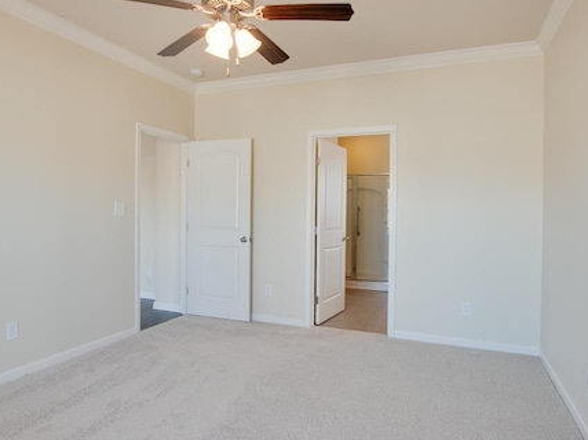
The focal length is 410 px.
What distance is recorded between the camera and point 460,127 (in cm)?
385

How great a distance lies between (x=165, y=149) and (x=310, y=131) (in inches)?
75.6

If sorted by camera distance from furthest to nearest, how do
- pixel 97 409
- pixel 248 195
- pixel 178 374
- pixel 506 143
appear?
pixel 248 195, pixel 506 143, pixel 178 374, pixel 97 409

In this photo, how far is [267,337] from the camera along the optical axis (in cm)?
406

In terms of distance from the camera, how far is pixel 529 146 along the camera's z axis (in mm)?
3629

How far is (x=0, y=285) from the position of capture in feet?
9.40

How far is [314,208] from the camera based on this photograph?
4.48 meters

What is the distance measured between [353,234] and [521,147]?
137 inches

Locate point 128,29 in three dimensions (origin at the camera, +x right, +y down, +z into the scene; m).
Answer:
(-1.35, -1.56, 3.35)

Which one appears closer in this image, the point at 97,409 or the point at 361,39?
the point at 97,409

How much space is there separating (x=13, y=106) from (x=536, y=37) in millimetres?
4112

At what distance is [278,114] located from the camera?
454 centimetres

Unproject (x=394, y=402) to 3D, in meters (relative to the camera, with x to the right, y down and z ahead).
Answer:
(0.66, 1.19, 2.74)

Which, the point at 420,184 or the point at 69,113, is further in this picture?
the point at 420,184

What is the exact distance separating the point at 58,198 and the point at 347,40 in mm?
2716

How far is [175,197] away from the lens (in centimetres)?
510

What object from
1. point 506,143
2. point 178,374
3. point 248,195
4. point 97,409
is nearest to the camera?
point 97,409

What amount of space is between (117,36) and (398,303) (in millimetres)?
3510

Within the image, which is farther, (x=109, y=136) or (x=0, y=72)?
(x=109, y=136)

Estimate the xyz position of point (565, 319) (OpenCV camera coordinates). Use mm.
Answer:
(1805, 665, 2796)

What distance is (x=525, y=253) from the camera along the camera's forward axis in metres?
3.65

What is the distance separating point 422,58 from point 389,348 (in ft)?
8.90

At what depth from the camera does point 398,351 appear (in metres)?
3.71
